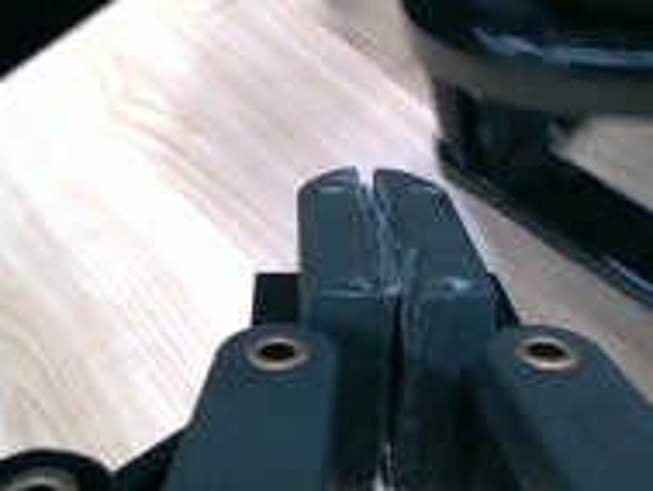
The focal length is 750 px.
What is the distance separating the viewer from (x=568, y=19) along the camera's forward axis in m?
0.188

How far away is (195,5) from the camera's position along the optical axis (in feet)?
1.433

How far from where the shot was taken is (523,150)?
29.6 cm

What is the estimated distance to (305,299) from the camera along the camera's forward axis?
0.270ft

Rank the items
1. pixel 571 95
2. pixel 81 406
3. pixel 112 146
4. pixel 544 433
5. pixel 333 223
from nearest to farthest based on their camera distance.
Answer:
pixel 544 433, pixel 333 223, pixel 571 95, pixel 81 406, pixel 112 146

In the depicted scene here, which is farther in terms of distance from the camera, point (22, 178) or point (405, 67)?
point (22, 178)

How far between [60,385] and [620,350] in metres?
0.215

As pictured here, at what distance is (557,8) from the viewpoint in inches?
7.40

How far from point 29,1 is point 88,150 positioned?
1.876ft

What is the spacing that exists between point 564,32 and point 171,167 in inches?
8.79

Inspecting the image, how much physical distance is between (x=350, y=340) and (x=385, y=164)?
24.9cm

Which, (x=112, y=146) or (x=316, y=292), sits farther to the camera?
(x=112, y=146)

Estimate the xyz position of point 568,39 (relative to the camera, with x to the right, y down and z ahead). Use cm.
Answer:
(6.1, -5.2, 18.7)

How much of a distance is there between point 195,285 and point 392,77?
13.5cm

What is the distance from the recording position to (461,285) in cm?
8.2

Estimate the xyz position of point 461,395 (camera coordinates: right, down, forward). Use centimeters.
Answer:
(1.4, 1.6, 8.2)

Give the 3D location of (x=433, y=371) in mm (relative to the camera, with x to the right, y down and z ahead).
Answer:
(11, 13, 82)

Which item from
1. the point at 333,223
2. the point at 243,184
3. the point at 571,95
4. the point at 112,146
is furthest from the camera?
the point at 112,146

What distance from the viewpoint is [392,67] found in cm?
35.9

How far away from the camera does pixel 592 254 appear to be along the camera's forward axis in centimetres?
26.5

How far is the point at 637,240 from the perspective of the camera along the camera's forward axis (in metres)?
0.262

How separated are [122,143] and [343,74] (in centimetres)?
12.0

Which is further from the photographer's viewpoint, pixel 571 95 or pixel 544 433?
pixel 571 95
